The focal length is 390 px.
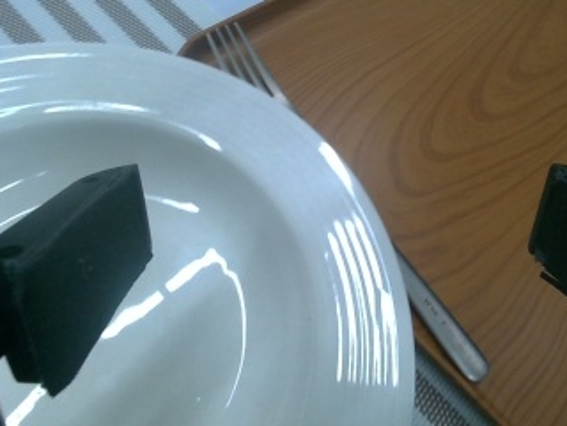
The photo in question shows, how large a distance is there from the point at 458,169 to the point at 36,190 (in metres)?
0.19

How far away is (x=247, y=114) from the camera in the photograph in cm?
15.5

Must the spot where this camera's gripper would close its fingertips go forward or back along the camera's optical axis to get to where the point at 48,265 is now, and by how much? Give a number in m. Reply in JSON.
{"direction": "back", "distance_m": 0.046}

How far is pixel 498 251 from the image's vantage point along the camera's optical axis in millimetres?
173

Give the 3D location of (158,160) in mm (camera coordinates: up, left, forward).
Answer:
(21, 49, 158)

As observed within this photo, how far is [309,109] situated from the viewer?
0.637 ft

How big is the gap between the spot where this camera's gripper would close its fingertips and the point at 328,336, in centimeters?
5.0

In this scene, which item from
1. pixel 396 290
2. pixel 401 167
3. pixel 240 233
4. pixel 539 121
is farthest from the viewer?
pixel 539 121

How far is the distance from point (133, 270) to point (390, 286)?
0.08 m

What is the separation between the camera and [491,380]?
0.15 meters

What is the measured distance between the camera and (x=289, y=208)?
144mm

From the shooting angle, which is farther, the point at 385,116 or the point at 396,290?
the point at 385,116

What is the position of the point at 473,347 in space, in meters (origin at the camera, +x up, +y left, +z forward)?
(-0.056, -0.079, 0.153)

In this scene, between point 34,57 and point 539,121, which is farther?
point 539,121

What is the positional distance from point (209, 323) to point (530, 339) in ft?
0.45

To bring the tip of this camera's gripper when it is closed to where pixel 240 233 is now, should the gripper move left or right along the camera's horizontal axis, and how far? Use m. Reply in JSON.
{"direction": "left", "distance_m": 0.030}

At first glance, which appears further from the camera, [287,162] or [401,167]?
[401,167]

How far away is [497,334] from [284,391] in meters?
0.10

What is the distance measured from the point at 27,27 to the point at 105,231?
186mm

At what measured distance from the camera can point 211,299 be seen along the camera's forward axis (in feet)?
0.48

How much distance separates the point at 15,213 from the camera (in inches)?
5.85

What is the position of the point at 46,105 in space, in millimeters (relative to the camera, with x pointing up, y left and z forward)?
(40, 88, 151)

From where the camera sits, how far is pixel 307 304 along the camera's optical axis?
0.440ft

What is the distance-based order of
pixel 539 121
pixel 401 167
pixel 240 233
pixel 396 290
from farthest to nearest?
pixel 539 121, pixel 401 167, pixel 240 233, pixel 396 290

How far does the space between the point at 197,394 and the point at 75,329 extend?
0.08 m

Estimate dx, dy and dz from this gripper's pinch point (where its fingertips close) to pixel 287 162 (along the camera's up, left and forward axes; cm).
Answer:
(1.5, 1.2, 4.2)

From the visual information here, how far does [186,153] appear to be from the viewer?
0.510 ft
